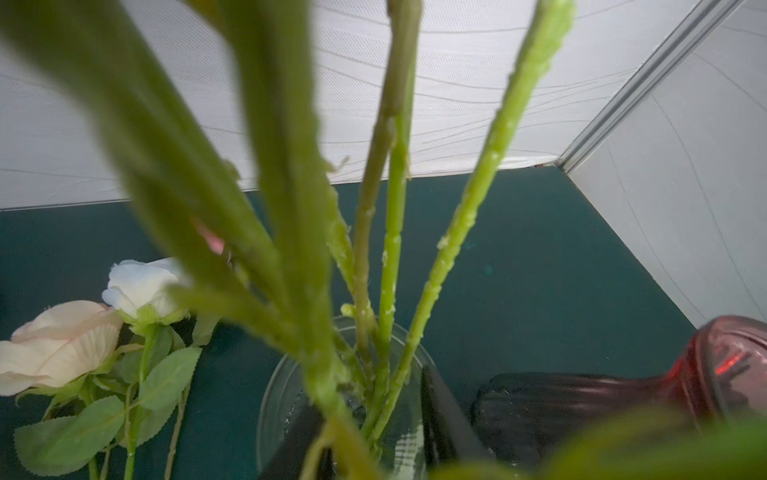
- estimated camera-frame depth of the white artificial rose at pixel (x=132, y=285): 9 inches
